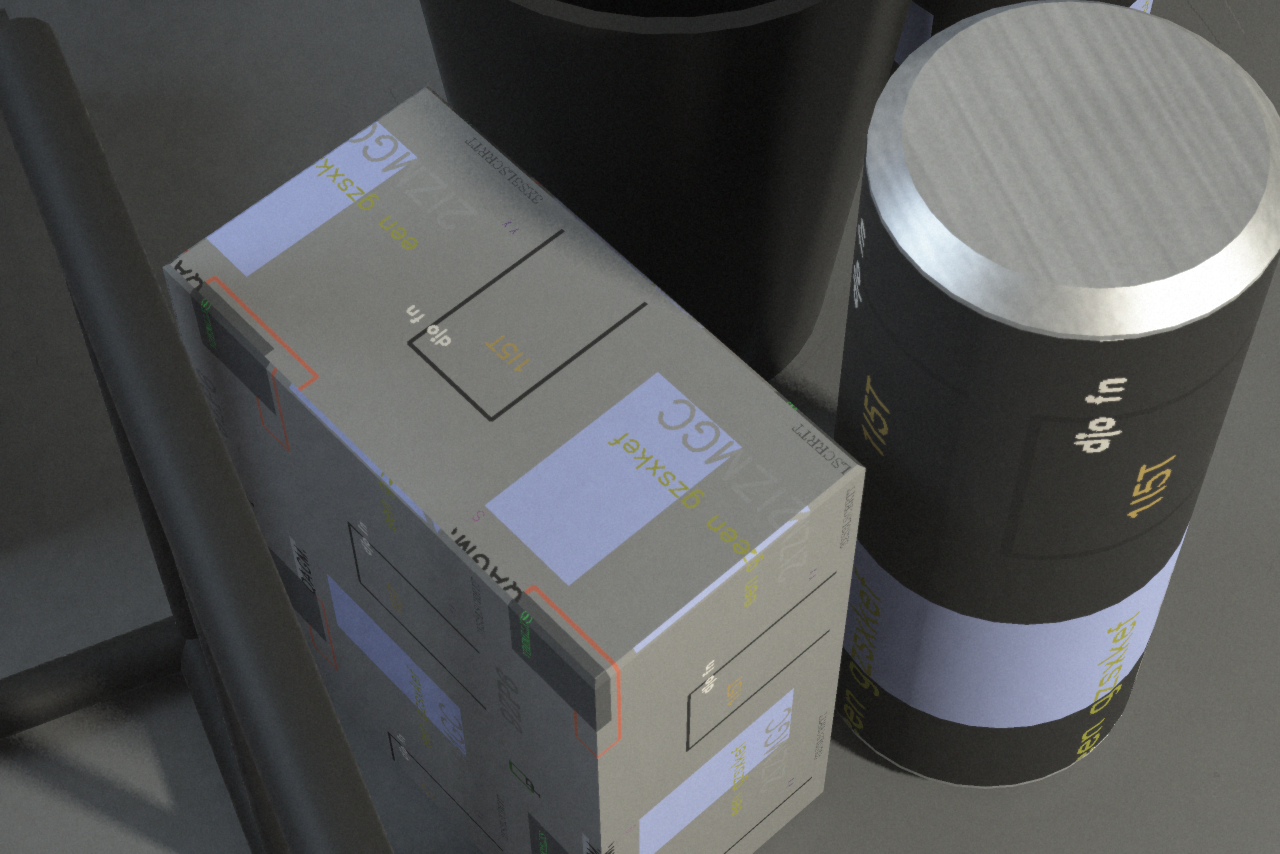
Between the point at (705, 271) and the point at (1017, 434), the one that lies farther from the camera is the point at (705, 271).
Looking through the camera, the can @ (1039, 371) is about 316 mm away.
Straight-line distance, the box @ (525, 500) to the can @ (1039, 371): 67 mm.
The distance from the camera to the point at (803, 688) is 376 mm.
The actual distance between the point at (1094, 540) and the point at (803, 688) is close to 51 mm.
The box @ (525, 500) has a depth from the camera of 332 mm.
